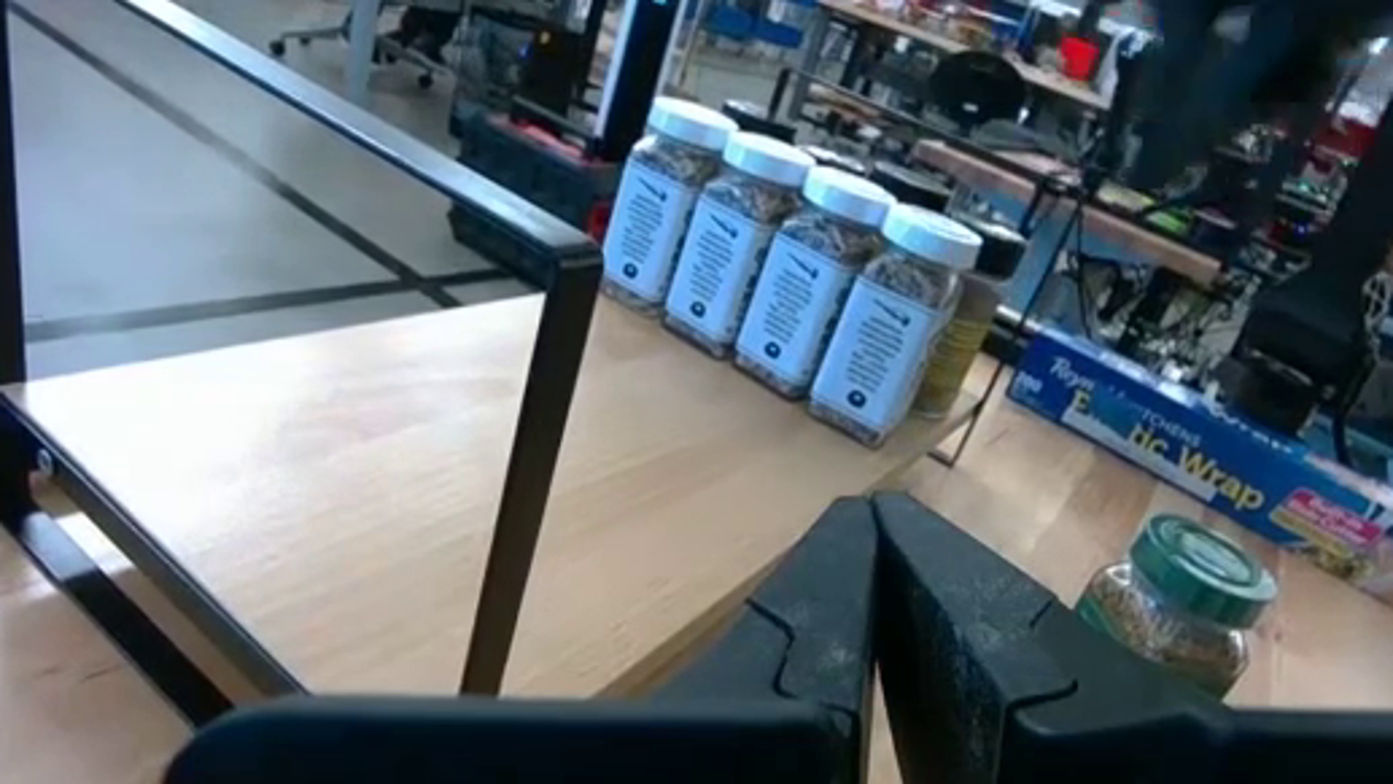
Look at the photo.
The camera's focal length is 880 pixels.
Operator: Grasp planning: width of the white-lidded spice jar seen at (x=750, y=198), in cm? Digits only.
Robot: 4.2
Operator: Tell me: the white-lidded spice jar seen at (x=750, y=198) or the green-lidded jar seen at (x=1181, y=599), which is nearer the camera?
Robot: green-lidded jar
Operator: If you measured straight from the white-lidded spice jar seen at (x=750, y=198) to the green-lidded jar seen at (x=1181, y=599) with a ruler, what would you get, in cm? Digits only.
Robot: 25.3
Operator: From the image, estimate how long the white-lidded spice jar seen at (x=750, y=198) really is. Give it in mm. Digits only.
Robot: 108
